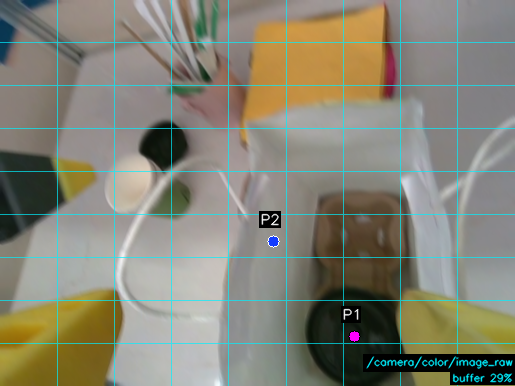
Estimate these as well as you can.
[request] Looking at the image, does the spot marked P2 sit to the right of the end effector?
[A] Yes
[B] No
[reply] A
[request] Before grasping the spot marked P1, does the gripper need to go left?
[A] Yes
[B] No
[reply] B
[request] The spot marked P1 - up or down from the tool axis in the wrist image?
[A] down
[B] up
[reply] A
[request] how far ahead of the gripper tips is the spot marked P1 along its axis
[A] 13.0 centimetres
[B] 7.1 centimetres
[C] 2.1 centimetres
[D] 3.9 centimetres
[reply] A
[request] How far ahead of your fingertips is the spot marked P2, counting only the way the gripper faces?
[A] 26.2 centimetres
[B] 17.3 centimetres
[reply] B
